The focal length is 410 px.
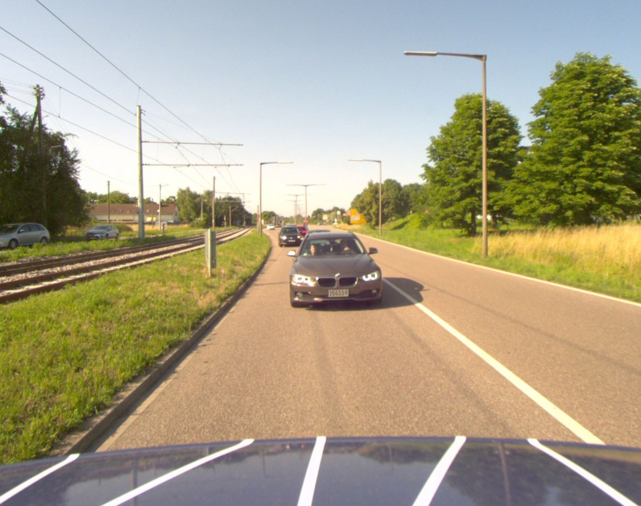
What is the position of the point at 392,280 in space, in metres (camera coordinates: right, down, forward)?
(2.21, 0.81, 12.65)

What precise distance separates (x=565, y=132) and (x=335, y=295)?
20.4 metres

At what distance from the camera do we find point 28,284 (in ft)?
33.3

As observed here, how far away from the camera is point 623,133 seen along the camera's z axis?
21779mm

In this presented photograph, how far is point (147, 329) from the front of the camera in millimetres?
6055

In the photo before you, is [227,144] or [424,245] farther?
[227,144]

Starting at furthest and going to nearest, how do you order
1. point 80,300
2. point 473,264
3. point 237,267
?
point 473,264, point 237,267, point 80,300

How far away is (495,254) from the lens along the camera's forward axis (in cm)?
1913

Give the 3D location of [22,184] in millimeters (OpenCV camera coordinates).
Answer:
(-20721, -4797, 28523)

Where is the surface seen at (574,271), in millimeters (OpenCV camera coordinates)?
(7726, 558, 12536)

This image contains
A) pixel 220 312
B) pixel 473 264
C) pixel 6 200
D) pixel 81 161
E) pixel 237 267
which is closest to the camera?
pixel 220 312

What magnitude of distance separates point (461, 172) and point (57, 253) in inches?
951

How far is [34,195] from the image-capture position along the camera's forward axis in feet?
95.4

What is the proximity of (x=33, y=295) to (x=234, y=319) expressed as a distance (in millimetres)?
5128

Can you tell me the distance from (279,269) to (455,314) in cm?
981

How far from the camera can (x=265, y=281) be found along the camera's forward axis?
43.2 ft

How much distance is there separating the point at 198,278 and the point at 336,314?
4.76 metres

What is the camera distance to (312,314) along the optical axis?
7.99 metres

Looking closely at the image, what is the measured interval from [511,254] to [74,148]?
3359cm

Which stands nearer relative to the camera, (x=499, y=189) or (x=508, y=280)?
(x=508, y=280)

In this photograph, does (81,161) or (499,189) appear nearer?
(499,189)

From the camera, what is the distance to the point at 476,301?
29.0ft

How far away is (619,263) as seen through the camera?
10.8 m
